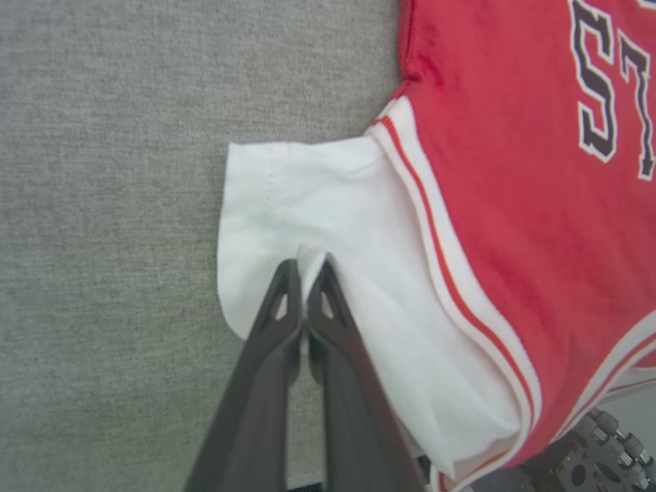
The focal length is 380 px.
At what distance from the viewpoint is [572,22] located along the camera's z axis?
16.6cm

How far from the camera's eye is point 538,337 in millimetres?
163

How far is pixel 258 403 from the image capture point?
6.4cm

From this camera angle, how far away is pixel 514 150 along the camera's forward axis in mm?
153

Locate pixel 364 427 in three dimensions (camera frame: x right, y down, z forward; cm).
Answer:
(0.6, 3.0, 6.2)

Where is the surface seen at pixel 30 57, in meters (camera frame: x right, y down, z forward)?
(-0.082, -0.052, 0.095)

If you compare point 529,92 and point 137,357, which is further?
point 529,92

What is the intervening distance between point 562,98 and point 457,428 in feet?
0.455

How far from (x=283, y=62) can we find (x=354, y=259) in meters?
0.069

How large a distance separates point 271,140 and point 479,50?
86 mm

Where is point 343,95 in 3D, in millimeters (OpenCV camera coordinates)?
(5, -52, 131)

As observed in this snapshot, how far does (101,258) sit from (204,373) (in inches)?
1.97

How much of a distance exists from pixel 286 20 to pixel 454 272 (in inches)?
4.10

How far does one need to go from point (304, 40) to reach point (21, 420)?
5.91 inches

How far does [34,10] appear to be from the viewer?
9.5cm

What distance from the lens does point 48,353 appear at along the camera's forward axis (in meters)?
0.104

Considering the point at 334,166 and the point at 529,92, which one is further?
the point at 529,92

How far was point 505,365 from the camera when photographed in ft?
0.478

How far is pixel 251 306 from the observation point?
122mm

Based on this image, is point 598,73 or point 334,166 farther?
point 598,73

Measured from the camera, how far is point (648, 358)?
20.8 centimetres
